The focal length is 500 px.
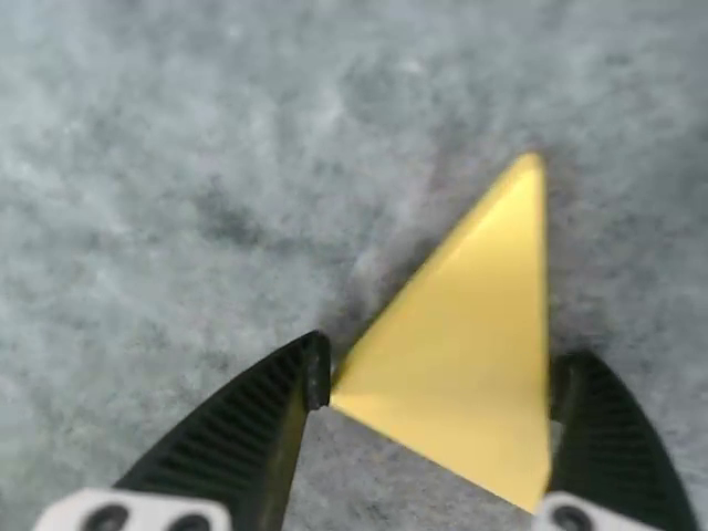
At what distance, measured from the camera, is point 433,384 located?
0.362ft

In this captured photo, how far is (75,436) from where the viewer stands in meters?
0.143

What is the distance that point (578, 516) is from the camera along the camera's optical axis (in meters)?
0.072

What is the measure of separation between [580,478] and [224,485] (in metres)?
0.057

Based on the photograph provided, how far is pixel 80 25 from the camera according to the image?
3.41 inches

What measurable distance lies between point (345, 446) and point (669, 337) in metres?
0.079

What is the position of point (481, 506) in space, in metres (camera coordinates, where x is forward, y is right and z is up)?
(0.133, 0.031, -0.064)

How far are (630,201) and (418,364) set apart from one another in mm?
52

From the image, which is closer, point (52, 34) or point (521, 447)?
point (52, 34)

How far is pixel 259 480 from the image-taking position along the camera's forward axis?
0.082m

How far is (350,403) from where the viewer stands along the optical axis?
116 mm

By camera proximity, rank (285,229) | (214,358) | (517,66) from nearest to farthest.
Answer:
(517,66) → (285,229) → (214,358)

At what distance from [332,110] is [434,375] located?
0.060 meters

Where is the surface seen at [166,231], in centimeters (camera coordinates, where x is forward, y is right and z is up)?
(10.5, -4.1, 0.7)

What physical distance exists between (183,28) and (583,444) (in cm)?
9.9

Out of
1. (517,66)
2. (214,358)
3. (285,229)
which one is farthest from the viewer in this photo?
(214,358)

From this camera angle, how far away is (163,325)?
0.386 ft

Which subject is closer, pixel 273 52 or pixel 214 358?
pixel 273 52

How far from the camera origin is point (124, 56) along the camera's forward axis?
0.289 feet

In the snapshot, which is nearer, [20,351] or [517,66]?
[517,66]

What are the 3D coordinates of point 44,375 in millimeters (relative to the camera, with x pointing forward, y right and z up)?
(132, -85, -29)

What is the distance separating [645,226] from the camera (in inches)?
3.52
